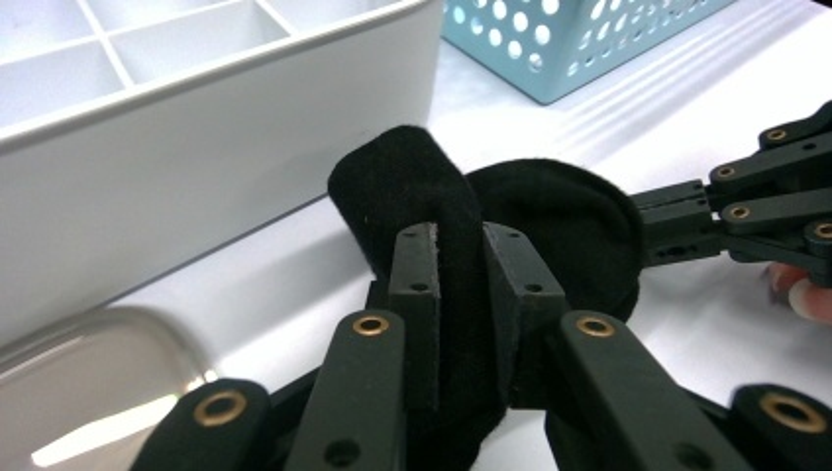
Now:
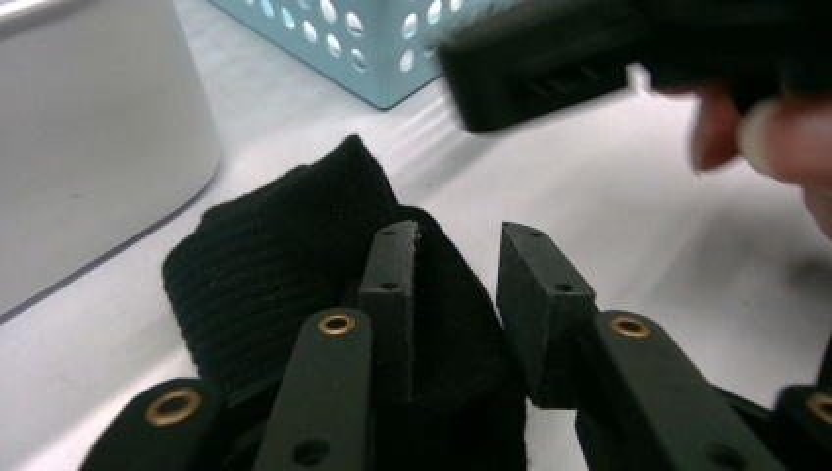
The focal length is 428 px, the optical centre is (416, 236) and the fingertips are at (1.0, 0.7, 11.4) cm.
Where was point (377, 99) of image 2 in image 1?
[541, 95]
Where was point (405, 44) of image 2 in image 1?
[577, 53]
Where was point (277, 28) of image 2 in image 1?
[462, 32]
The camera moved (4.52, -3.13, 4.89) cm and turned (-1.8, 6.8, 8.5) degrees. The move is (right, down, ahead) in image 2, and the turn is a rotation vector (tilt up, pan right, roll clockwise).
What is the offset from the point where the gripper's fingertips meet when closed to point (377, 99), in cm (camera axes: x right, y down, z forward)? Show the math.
In image 1: (541, 95)
Lens distortion: small
Corrected for the turn = (541, 95) rotated by (1.8, -6.8, -8.5) degrees = (466, 71)
Parallax in x = 466 - 377 = 89 px
Pixels from centre = 466 - 416 = 50 px
Depth = (focal length * move right - pixels from centre * move ahead) / parallax = (428 * 4.52 - 50 * 4.89) / 89 = (1934.56 - 244.5) / 89 = 1690.06 / 89 = 19.0 cm
Right of the camera = (x - centre x) * depth / focal length = (377 - 416) * 19.0 / 428 = -1.7 cm
Down from the camera = (y - centre y) * depth / focal length = (99 - 236) * 19.0 / 428 = -6.1 cm
Offset = (right, down, depth) - fingertips = (-1.7, -6.1, 19.0) - (1.0, 0.7, 11.4) = (-2.7, -6.8, 7.6) cm
If I closed now, would that point be between the fingertips? no
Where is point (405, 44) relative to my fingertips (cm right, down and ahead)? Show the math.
In image 1: (577, 53)
Lens distortion: small
Corrected for the turn = (577, 53) rotated by (1.8, -6.8, -8.5) degrees = (495, 25)
Parallax in x = 495 - 405 = 90 px
Pixels from centre = 495 - 416 = 79 px
Depth = (focal length * move right - pixels from centre * move ahead) / parallax = (428 * 4.52 - 79 * 4.89) / 90 = (1934.56 - 386.31) / 90 = 1548.25 / 90 = 17.2 cm
Right of the camera = (x - centre x) * depth / focal length = (405 - 416) * 17.2 / 428 = -0.4 cm
Down from the camera = (y - centre y) * depth / focal length = (44 - 236) * 17.2 / 428 = -7.7 cm
Offset = (right, down, depth) - fingertips = (-0.4, -7.7, 17.2) - (1.0, 0.7, 11.4) = (-1.4, -8.4, 5.8) cm
If I closed now, would that point be between the fingertips? no
